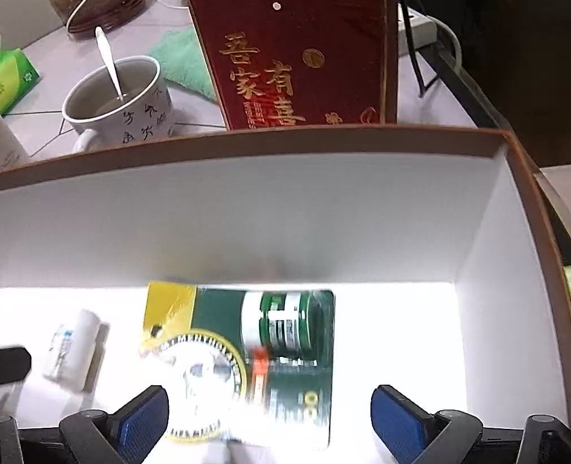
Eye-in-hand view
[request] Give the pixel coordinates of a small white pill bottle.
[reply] 72,344
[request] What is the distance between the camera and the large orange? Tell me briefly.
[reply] I can't see the large orange here.
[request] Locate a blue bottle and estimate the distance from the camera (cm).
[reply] I can't tell, because I don't see any blue bottle.
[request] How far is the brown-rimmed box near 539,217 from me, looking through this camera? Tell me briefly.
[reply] The brown-rimmed box near 539,217 sits about 12.2 centimetres away.
